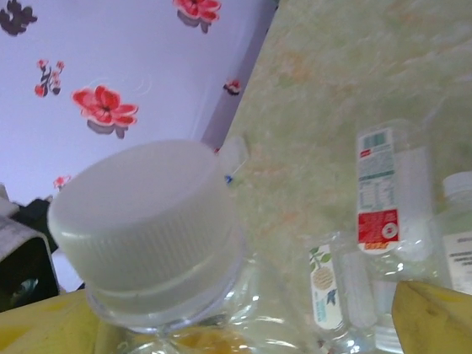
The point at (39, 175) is 28.2 cm above the table.
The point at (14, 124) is 34.4 cm above the table.
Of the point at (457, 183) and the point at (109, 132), the point at (457, 183) is lower.
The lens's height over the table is 32.9 cm.
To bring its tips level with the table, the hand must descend 26.5 cm.
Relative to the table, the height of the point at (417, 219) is 5.0 cm.
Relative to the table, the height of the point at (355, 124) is 0.0 cm.
